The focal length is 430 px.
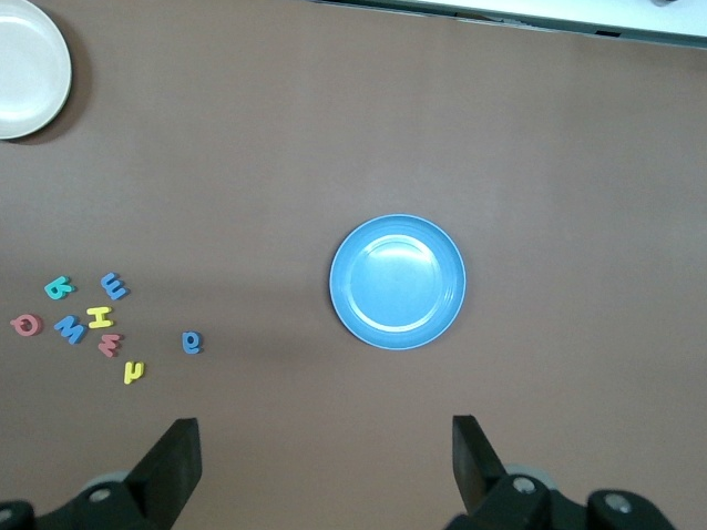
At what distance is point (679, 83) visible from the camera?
2.094ft

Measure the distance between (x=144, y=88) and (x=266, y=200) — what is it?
0.789ft

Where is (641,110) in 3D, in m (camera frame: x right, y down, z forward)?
(0.434, -0.233, 0.640)

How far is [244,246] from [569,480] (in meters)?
0.621

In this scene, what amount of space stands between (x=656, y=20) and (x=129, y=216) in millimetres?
826

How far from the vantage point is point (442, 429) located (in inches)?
25.82

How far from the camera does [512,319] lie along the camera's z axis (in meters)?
0.650

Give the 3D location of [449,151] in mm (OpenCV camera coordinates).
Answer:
(143, -169, 637)

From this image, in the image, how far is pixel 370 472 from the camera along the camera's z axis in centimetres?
65.7

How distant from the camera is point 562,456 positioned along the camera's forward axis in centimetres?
66.2

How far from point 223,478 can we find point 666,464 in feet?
2.277

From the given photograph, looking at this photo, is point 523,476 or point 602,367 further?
point 602,367

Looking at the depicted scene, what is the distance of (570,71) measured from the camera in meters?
0.635

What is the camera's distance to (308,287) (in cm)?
64.2

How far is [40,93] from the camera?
2.032 feet

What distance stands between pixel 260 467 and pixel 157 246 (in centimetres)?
36.9

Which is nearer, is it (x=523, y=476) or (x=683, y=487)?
(x=523, y=476)

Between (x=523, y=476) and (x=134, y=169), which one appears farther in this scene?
(x=134, y=169)

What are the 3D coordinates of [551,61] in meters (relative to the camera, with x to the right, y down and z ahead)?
(0.295, -0.304, 0.634)

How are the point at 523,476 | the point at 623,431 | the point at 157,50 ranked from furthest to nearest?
the point at 623,431, the point at 157,50, the point at 523,476

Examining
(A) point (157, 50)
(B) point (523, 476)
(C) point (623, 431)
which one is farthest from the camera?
(C) point (623, 431)

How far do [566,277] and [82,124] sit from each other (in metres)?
0.757

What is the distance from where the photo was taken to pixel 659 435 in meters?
0.664
